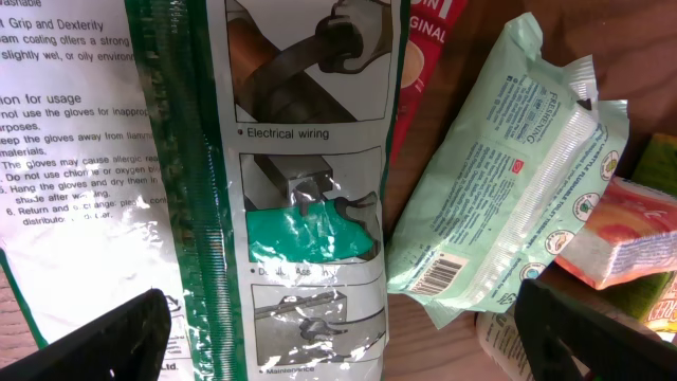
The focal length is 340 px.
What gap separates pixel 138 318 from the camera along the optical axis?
80 mm

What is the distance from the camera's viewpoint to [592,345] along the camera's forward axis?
6.7cm

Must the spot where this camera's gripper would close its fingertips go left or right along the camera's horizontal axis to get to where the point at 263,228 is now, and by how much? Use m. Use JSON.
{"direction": "left", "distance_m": 0.023}

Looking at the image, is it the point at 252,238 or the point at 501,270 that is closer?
the point at 252,238

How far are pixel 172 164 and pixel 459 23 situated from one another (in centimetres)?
11.7

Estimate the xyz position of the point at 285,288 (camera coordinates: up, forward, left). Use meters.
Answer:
(-0.035, 0.120, 0.018)

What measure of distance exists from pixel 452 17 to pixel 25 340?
193 millimetres

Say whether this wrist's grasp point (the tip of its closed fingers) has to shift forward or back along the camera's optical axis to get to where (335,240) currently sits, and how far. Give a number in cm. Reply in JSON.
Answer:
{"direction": "forward", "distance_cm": 1.8}

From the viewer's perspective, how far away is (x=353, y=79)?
0.326 feet

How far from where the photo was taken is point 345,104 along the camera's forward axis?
100 mm

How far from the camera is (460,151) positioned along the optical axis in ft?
0.446

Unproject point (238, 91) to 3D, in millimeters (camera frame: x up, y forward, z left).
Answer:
(27, 94, 27)

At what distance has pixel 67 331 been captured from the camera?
0.120m

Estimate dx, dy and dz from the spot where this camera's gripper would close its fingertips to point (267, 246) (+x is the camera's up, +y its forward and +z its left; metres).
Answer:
(0.016, 0.018, 0.022)

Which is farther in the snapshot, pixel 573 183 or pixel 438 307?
pixel 438 307

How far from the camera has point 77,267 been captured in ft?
0.364

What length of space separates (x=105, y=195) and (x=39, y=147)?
2.1 cm

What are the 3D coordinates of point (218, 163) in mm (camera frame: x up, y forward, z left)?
(8, 102, 35)

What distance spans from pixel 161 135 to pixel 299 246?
2.11 inches

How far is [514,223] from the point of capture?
5.70 inches

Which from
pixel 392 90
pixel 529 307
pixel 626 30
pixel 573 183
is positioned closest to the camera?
pixel 529 307

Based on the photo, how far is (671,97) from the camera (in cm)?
18.8

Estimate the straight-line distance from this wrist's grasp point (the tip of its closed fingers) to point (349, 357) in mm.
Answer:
51

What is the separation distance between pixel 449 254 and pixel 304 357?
0.072m

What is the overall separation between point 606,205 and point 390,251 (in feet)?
0.321

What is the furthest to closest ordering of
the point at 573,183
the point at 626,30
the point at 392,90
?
1. the point at 626,30
2. the point at 573,183
3. the point at 392,90

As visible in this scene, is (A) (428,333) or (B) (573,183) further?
(A) (428,333)
